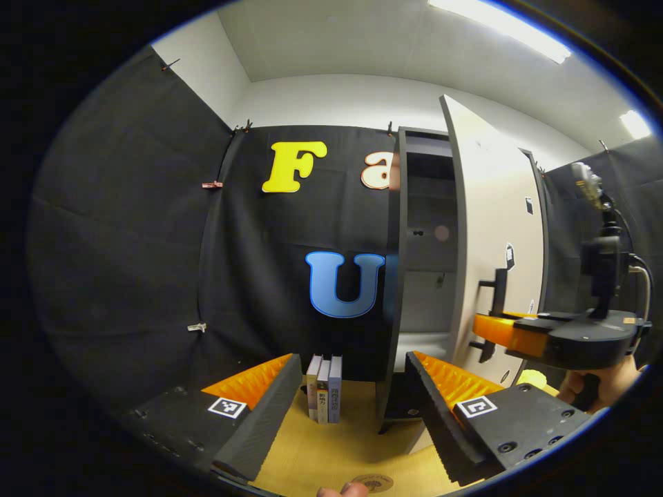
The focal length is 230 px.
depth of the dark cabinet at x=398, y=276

41.7 centimetres

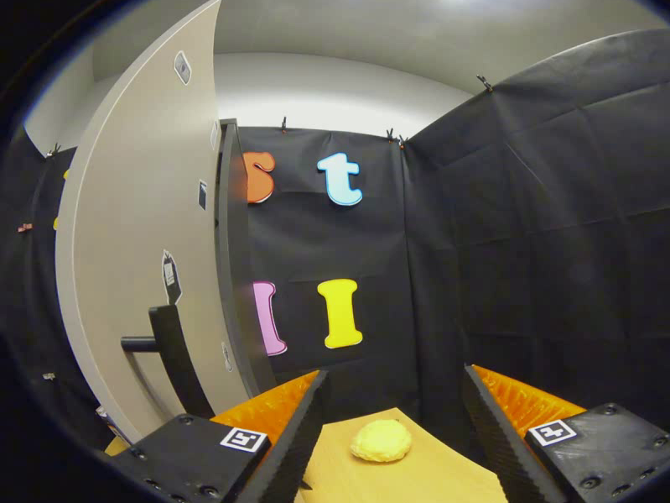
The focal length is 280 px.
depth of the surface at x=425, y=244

103.7 centimetres

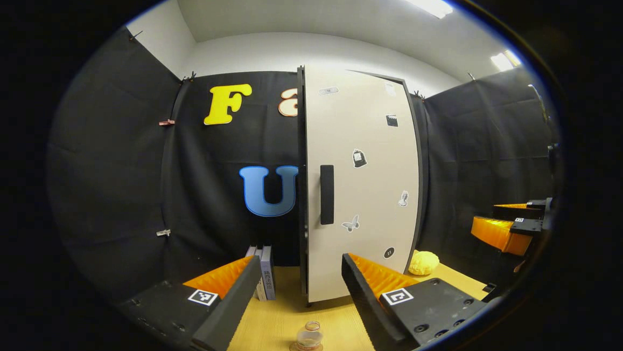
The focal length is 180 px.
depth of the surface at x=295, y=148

92.1 centimetres

